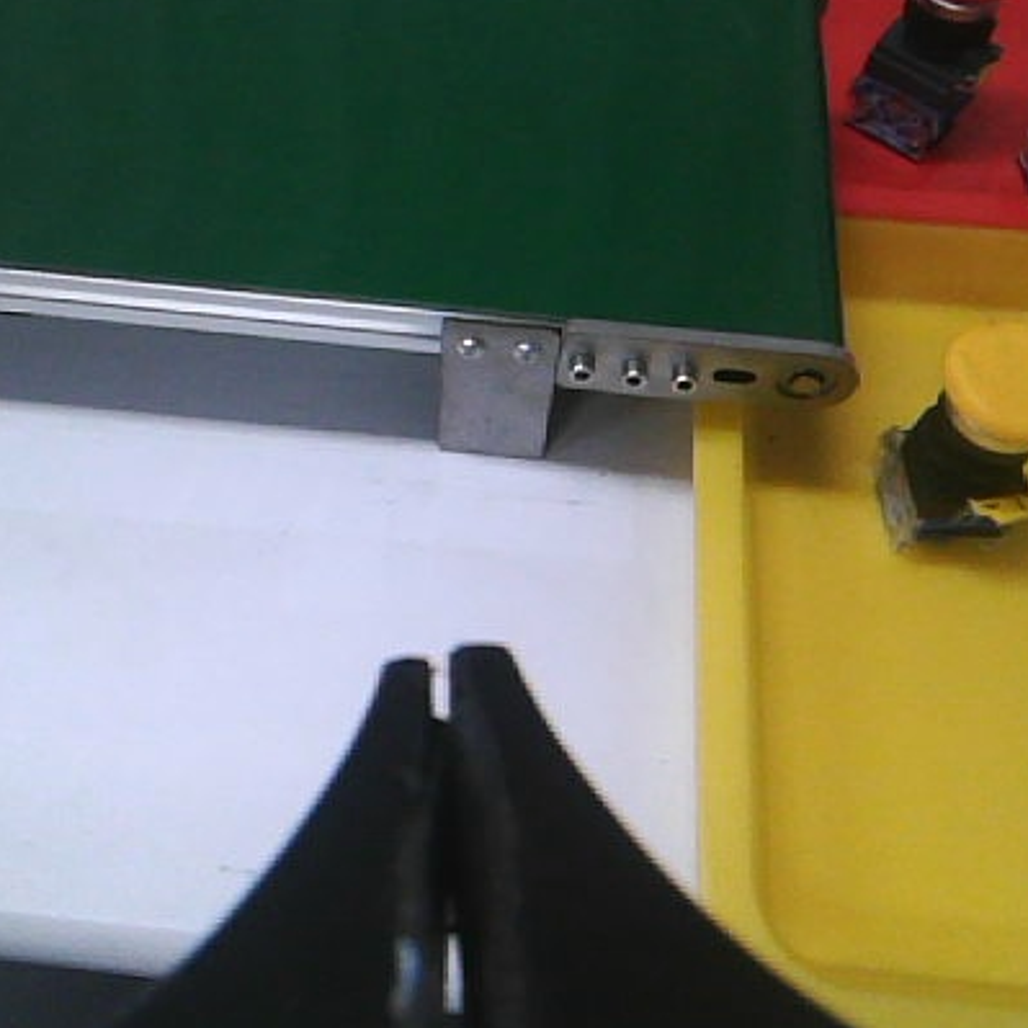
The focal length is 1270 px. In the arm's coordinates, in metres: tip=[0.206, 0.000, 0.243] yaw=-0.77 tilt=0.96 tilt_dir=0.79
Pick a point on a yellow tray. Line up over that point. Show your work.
Yellow tray: pixel (985, 756)
Where the gripper would land: below the picture
Offset right in the picture ≈ 0.147 m
Offset up in the picture ≈ 0.078 m
Picture right, in the arm's axes = (cos(yaw), sin(yaw)) = (cos(-0.77), sin(-0.77)) = (0.718, -0.696)
Picture up, in the arm's axes = (-sin(yaw), cos(yaw)) = (0.696, 0.718)
Move = offset right * picture right + offset up * picture up = 0.147 * (0.718, -0.696) + 0.078 * (0.696, 0.718) = (0.160, -0.046) m
New position = tip + move = (0.206, 0.000) + (0.160, -0.046) = (0.366, -0.046) m
Distance to move = sqrt(0.160^2 + (-0.046)^2) = 0.166 m
Lined up before the move (within 0.02 m)? 0.166 >= 0.02, so no
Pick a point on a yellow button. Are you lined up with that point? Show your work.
Yellow button: pixel (1018, 385)
Where the gripper would land: below the picture
Offset right in the picture ≈ 0.148 m
Offset up in the picture ≈ 0.150 m
Picture right, in the arm's axes = (cos(yaw), sin(yaw)) = (cos(-0.77), sin(-0.77)) = (0.718, -0.696)
Picture up, in the arm's axes = (-sin(yaw), cos(yaw)) = (0.696, 0.718)
Move = offset right * picture right + offset up * picture up = 0.148 * (0.718, -0.696) + 0.150 * (0.696, 0.718) = (0.211, 0.005) m
New position = tip + move = (0.206, 0.000) + (0.211, 0.005) = (0.417, 0.005) m
Distance to move = sqrt(0.211^2 + 0.005^2) = 0.211 m
Lined up (within 0.02 m)? 0.211 >= 0.02, so no
